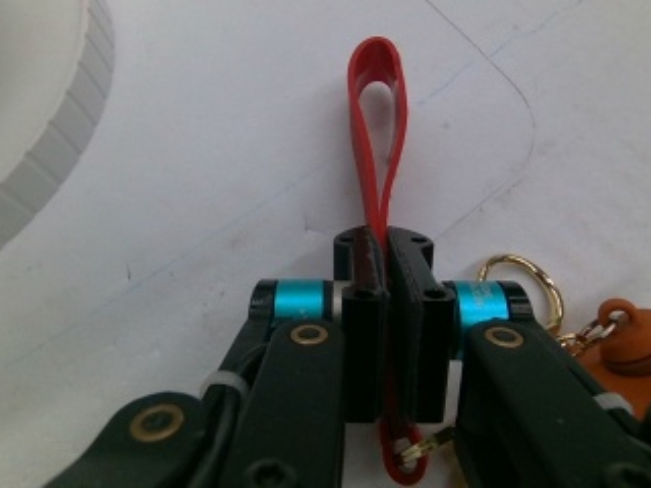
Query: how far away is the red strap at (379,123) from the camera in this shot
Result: 13.2 cm.
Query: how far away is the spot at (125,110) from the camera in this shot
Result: 13.2 cm.
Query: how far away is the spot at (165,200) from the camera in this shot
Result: 12.1 cm.
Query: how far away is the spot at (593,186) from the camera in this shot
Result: 12.5 cm.
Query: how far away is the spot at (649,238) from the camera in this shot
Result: 11.9 cm.
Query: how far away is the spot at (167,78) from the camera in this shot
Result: 13.6 cm.
